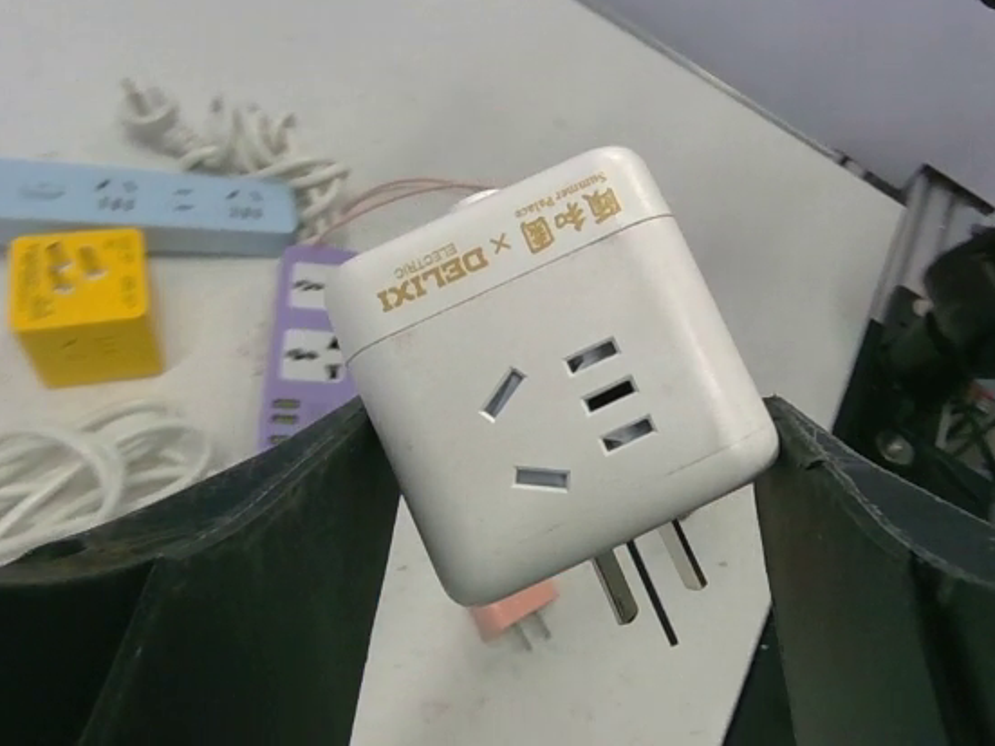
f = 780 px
If the robot picked up the yellow cube seen at (82, 304), it would carry it to the purple power strip by moving it to the right in the frame.
The white cube adapter, when compared with the purple power strip in the photo, sits on the right.
the depth move for the purple power strip to reach the white cube adapter, relative to the camera, is closer
Camera depth of the yellow cube seen at (82, 304) relative to the white cube adapter: farther.
the on-screen vertical direction for getting the white cube adapter to the yellow cube seen at (82, 304) is up
